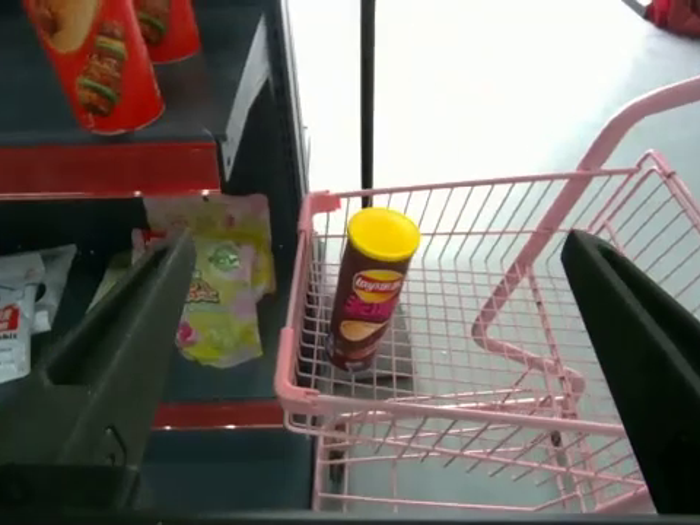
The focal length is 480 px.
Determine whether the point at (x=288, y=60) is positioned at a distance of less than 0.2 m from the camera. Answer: no
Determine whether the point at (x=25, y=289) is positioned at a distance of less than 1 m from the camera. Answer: yes
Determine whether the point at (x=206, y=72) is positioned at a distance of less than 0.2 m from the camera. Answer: no
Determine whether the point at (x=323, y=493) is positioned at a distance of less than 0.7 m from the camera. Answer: no
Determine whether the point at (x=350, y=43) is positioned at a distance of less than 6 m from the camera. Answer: yes
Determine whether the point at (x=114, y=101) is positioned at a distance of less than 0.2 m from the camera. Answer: no
